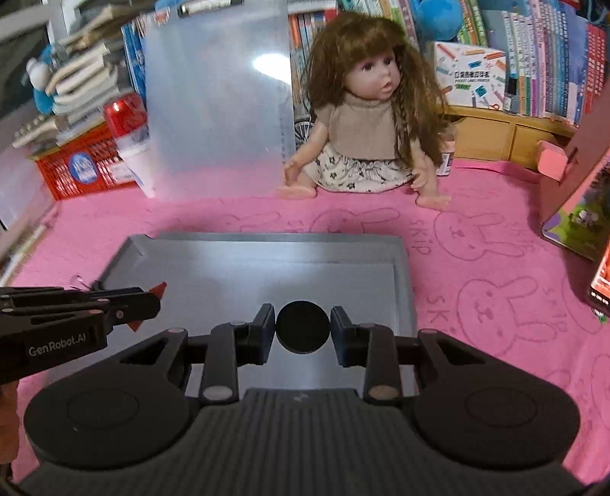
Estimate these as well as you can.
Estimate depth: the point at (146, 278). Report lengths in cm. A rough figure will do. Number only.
28
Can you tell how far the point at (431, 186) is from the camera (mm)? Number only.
308
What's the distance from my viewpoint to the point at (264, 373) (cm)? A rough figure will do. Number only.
20
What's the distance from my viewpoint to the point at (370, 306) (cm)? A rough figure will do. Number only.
23
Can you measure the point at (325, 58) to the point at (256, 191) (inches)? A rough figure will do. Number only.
8
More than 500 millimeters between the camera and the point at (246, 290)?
No.
